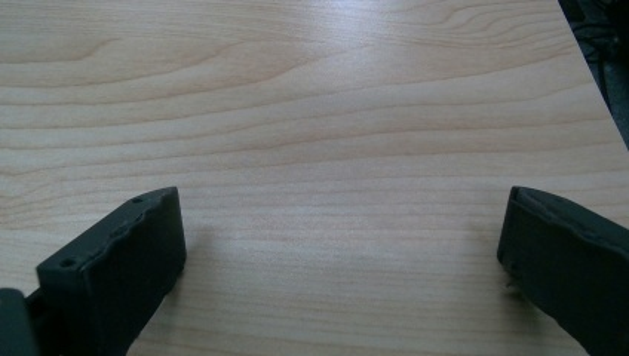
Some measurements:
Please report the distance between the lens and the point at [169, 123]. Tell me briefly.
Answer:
About 121 mm.
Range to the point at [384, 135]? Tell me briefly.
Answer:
Maybe 120 mm.
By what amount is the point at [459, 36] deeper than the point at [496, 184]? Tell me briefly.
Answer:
31 mm farther.
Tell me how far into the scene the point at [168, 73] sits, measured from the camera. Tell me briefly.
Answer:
That's 132 mm.
